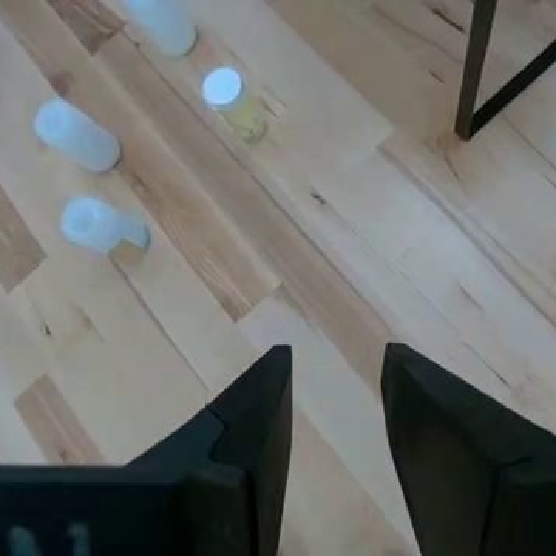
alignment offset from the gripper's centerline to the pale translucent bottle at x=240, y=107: Left 4.5 centimeters; up 4.8 centimeters.
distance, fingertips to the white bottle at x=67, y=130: 31.6 centimeters.
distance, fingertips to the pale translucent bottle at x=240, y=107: 25.8 centimeters.
